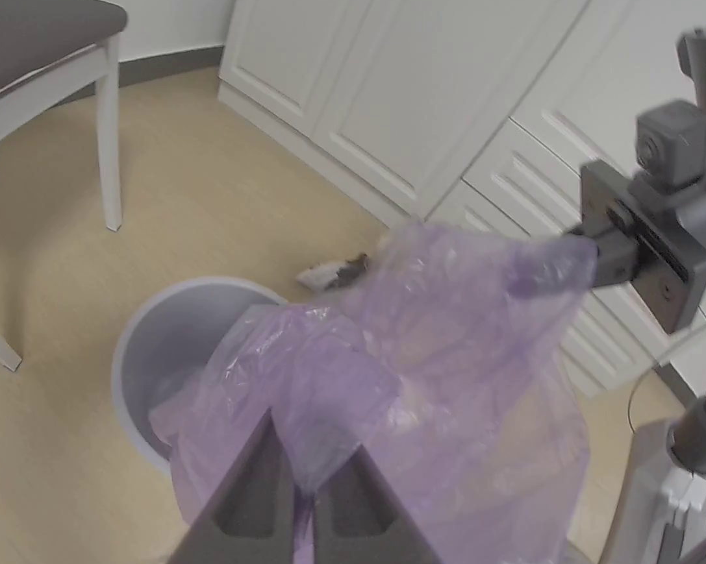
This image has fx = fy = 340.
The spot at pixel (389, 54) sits 68 cm from the camera.
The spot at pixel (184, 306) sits 37 cm from the camera.
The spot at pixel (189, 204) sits 70 cm from the camera.
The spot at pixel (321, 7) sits 66 cm from the camera.
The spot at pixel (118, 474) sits 39 cm from the camera.
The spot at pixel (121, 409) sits 25 cm from the camera.
